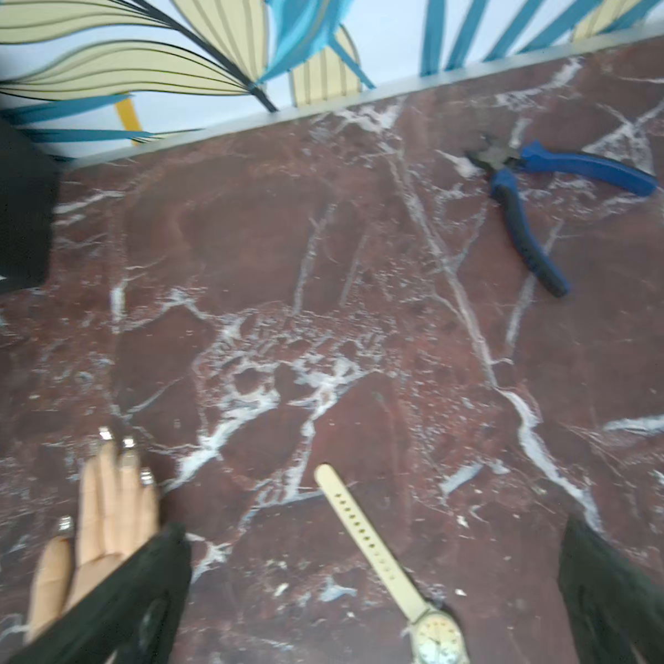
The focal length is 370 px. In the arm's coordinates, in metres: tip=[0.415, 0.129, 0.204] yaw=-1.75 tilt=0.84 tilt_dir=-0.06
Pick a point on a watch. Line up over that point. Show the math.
Watch: at (437, 642)
Where the gripper would land: (407, 504)
Gap right in the image ≈ 0.018 m
Gap up in the image ≈ -0.076 m
Image right, in the arm's axes = (cos(yaw), sin(yaw)) = (cos(-1.75), sin(-1.75)) = (-0.178, -0.984)
Image up, in the arm's axes = (-sin(yaw), cos(yaw)) = (0.984, -0.178)
Move = gap right * image right + gap up * image up = 0.018 * (-0.178, -0.984) + (-0.076) * (0.984, -0.178) = (-0.078, -0.004) m
Goal = tip + move = (0.415, 0.129) + (-0.078, -0.004) = (0.337, 0.125) m
Distance to move = sqrt((-0.078)^2 + (-0.004)^2) = 0.078 m
Lined up before moving (within 0.02 m)? 0.078 >= 0.02, so no
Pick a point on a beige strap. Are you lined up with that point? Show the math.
Beige strap: at (356, 524)
Where the gripper would land: (407, 504)
Gap right in the image ≈ -0.036 m
Gap up in the image ≈ -0.014 m
Image right, in the arm's axes = (cos(yaw), sin(yaw)) = (cos(-1.75), sin(-1.75)) = (-0.178, -0.984)
Image up, in the arm's axes = (-sin(yaw), cos(yaw)) = (0.984, -0.178)
Move = gap right * image right + gap up * image up = -0.036 * (-0.178, -0.984) + (-0.014) * (0.984, -0.178) = (-0.007, 0.038) m
Goal = tip + move = (0.415, 0.129) + (-0.007, 0.038) = (0.408, 0.167) m
Distance to move = sqrt((-0.007)^2 + 0.038^2) = 0.039 m
Lined up (within 0.02 m)? 0.039 >= 0.02, so no
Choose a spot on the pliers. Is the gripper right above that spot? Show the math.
Pliers: at (500, 157)
Where the gripper would land: (407, 504)
Gap right in the image ≈ 0.087 m
Gap up in the image ≈ 0.256 m
Image right, in the arm's axes = (cos(yaw), sin(yaw)) = (cos(-1.75), sin(-1.75)) = (-0.178, -0.984)
Image up, in the arm's axes = (-sin(yaw), cos(yaw)) = (0.984, -0.178)
Move = gap right * image right + gap up * image up = 0.087 * (-0.178, -0.984) + 0.256 * (0.984, -0.178) = (0.236, -0.131) m
Goal = tip + move = (0.415, 0.129) + (0.236, -0.131) = (0.651, -0.002) m
Distance to move = sqrt(0.236^2 + (-0.131)^2) = 0.270 m
Lined up (within 0.02 m)? 0.270 >= 0.02, so no
